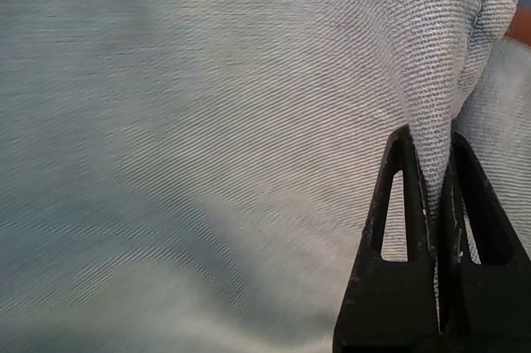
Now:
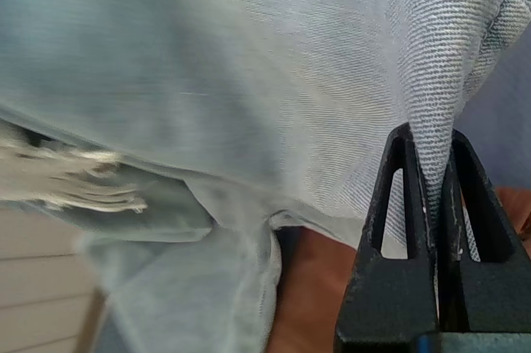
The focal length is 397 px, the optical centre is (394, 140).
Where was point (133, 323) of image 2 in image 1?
out of view
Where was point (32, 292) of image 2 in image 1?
out of view
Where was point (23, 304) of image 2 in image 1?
out of view
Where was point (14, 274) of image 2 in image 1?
out of view
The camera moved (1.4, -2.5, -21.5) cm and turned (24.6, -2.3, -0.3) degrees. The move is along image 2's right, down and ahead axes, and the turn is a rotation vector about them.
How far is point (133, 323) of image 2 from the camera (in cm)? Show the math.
Match in image 1: out of view, so can't triangulate
Estimated depth ≈ 40.3 cm
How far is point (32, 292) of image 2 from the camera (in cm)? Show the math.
Match in image 1: out of view, so can't triangulate
Estimated depth ≈ 109.2 cm
